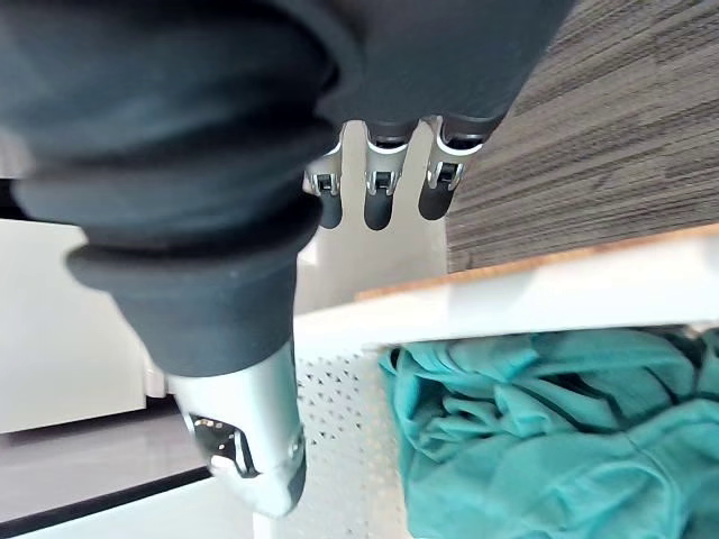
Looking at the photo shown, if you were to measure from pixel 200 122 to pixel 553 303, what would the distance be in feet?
0.432

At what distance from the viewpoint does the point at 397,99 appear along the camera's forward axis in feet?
0.210

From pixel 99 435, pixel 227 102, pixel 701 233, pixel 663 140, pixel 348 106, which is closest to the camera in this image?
pixel 227 102

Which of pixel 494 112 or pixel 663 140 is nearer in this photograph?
pixel 494 112

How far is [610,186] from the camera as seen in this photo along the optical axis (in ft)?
1.676

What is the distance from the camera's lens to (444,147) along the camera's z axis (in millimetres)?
125

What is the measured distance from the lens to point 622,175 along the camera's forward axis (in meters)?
0.498

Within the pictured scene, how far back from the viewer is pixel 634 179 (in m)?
0.488

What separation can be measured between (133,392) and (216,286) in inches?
15.11

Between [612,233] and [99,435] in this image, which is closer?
[99,435]

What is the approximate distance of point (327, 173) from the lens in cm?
13.6

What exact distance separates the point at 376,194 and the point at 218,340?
134 millimetres

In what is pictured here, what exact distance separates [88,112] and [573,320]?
0.488 feet

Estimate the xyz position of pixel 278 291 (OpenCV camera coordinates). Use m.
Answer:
(-0.012, 0.001, 0.054)

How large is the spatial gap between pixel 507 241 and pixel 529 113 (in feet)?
0.747

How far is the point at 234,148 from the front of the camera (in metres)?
0.041

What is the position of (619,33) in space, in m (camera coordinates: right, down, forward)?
(0.402, -0.374, 0.495)

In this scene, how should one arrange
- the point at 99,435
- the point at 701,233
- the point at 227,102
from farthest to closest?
1. the point at 99,435
2. the point at 701,233
3. the point at 227,102

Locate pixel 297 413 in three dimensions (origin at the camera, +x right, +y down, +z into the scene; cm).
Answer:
(-1.1, 2.7, 7.0)

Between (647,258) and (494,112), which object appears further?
(647,258)

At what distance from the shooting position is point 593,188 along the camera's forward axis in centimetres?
52.8

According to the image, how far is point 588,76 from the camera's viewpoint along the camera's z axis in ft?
1.738

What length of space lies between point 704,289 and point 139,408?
43.0 cm
